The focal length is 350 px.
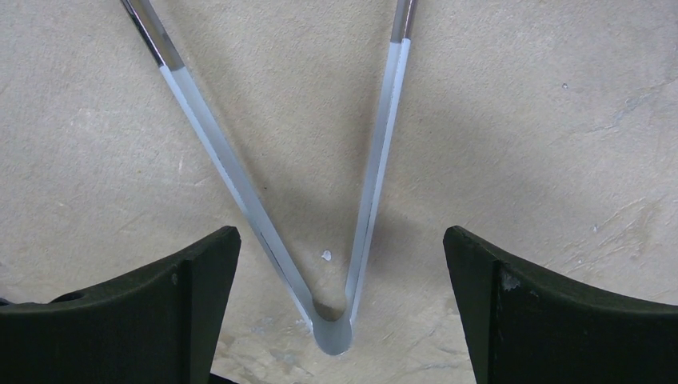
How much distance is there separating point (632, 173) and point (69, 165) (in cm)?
27.3

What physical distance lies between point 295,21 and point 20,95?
0.12 meters

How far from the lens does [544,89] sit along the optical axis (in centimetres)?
15.9

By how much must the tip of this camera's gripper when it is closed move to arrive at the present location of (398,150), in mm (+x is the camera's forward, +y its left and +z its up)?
(13, -26, 37)

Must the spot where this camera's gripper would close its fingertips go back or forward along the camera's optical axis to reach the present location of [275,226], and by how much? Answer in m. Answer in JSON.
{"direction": "forward", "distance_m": 0.021}

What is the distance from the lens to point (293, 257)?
17.6cm

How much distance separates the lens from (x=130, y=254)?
0.555 ft

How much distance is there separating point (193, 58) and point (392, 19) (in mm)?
86

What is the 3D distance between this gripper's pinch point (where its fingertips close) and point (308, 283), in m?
0.05

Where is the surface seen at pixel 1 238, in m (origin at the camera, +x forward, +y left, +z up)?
(0.162, 0.163, -0.020)

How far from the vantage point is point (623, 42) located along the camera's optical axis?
15.5 cm

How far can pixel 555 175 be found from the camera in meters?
0.17

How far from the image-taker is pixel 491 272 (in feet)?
0.34

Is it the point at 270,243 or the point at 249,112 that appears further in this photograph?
the point at 270,243

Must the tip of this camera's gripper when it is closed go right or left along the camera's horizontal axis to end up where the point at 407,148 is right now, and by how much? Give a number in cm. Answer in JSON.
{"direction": "right", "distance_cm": 3.1}

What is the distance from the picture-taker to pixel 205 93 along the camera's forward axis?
14.9 centimetres

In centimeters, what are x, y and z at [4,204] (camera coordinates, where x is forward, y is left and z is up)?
(15.7, 15.7, -0.4)

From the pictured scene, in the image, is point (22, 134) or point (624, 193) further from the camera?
point (624, 193)

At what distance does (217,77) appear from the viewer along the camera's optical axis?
0.15 m

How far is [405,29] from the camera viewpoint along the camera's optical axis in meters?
0.15

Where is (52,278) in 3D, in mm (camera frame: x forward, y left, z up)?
(170, 146, -41)

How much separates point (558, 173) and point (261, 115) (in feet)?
0.49

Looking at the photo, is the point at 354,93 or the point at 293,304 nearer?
the point at 354,93

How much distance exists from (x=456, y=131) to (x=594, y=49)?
0.235 ft

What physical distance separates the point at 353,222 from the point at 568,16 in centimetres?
13.4
